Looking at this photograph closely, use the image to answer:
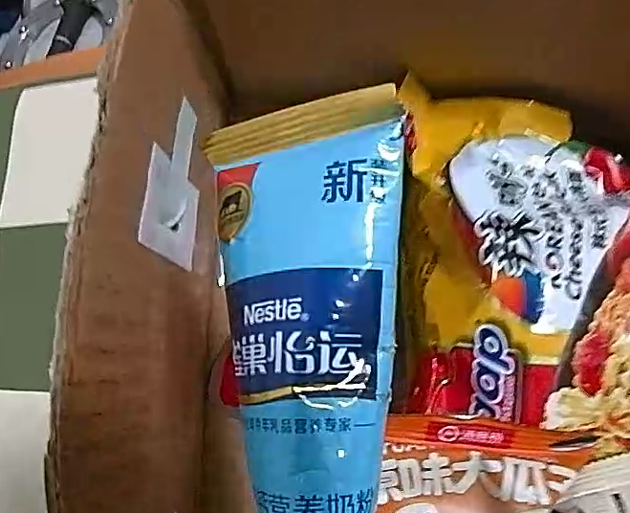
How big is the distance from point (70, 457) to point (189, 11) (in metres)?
0.134

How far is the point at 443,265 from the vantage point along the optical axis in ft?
0.632

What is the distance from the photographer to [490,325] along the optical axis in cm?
17.5

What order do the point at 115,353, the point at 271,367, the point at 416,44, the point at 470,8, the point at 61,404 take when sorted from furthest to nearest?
the point at 416,44
the point at 470,8
the point at 115,353
the point at 61,404
the point at 271,367

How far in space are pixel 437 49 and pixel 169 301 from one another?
0.399 ft

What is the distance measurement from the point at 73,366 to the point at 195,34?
11.6 centimetres

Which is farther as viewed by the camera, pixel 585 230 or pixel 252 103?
pixel 252 103

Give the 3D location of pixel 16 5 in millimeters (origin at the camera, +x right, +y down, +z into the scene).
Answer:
(-361, -341, 626)

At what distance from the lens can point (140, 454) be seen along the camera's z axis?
0.156 m

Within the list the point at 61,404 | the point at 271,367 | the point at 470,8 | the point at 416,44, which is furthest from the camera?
the point at 416,44

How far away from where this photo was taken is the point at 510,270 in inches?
7.00

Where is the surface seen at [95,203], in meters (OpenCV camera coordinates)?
(-0.051, -0.015, 0.133)

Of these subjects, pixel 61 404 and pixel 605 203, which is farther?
pixel 605 203

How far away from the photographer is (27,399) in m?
0.231

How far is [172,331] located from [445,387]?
0.089 meters

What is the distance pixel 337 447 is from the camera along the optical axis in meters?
0.092

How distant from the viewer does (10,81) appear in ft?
0.892

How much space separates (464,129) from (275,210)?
125 millimetres

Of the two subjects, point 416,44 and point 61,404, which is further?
point 416,44

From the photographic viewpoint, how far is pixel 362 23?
182 millimetres

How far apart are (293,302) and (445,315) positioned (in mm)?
99

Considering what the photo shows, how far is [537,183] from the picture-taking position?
196mm

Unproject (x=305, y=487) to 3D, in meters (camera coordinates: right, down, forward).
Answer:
(-0.002, 0.037, 0.090)
